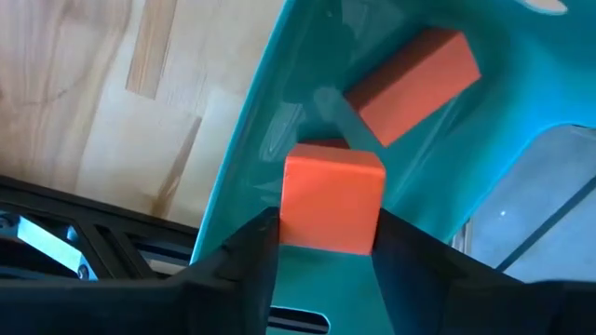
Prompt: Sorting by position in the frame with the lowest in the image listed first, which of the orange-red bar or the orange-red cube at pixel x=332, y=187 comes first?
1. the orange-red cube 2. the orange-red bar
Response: 1

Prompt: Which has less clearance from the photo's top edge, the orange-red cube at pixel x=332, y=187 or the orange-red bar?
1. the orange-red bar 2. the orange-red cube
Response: 1

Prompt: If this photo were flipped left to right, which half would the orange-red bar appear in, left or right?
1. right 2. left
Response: 2

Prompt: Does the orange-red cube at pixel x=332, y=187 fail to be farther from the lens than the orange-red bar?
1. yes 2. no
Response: 1

